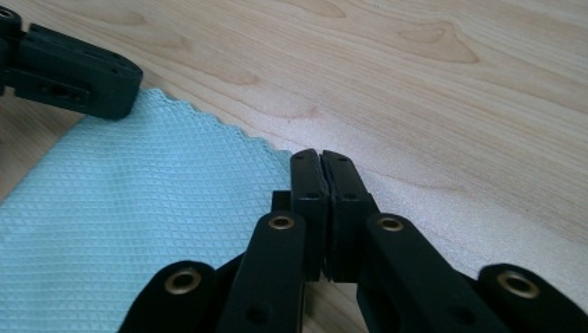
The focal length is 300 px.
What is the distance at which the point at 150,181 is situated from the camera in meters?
0.124

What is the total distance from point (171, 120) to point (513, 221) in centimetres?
13.9

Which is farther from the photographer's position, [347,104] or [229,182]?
[347,104]

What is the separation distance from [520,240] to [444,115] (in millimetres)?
54

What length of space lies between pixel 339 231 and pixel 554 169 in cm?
9.4

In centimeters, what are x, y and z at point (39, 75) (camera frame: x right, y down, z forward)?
(-9.3, -3.3, 10.9)

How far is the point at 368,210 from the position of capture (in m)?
0.075

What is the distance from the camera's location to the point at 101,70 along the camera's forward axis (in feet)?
0.388

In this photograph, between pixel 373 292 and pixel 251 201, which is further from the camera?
pixel 251 201

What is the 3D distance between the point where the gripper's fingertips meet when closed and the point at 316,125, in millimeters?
30

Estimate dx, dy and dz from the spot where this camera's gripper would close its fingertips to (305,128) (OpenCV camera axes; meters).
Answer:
(-0.004, -0.023, 0.017)

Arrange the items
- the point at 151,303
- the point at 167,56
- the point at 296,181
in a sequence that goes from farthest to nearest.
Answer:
1. the point at 167,56
2. the point at 296,181
3. the point at 151,303

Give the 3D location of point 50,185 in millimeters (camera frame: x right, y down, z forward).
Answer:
(-103, 8, 126)

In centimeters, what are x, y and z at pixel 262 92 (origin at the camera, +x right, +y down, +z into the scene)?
(-1.4, -3.4, 14.1)

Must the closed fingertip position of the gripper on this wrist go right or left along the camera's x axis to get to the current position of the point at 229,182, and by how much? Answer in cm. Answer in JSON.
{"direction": "left", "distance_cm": 3.1}

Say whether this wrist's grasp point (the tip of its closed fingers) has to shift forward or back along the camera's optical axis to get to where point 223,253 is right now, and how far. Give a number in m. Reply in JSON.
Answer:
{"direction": "back", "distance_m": 0.019}

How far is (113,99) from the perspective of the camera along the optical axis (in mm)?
126

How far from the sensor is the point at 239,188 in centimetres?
10.1

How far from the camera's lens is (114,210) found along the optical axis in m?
0.122

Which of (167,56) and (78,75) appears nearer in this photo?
(78,75)

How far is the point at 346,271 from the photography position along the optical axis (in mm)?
79

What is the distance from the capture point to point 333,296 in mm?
101

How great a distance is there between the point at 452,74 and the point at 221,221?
0.117 metres

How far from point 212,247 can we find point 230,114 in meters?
0.065

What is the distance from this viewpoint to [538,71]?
13.0 cm

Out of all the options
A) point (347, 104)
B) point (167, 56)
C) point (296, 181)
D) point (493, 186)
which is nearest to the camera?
point (296, 181)

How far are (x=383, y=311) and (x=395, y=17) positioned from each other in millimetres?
141
